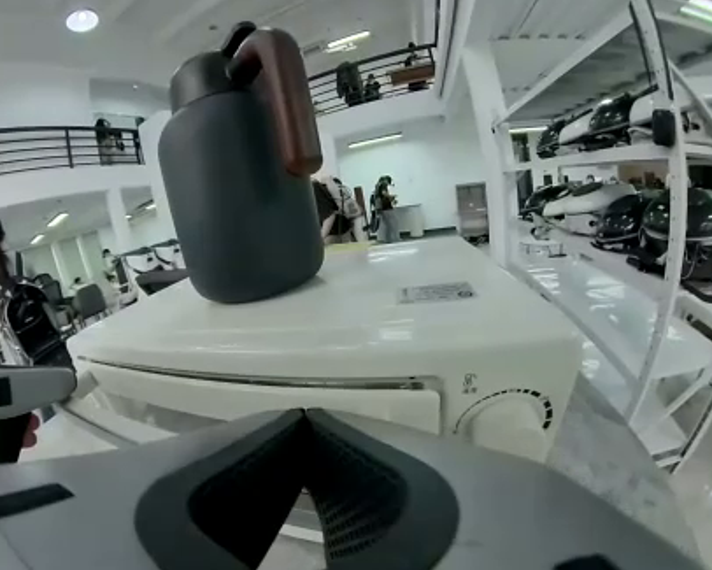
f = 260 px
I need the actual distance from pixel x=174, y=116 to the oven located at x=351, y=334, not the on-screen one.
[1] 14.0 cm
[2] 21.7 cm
[2]
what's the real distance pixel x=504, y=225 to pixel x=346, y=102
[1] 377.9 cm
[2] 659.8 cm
[1]
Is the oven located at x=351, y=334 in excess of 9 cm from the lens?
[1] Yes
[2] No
[1]
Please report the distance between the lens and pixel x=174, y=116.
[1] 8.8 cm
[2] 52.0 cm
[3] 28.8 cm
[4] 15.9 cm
[4]
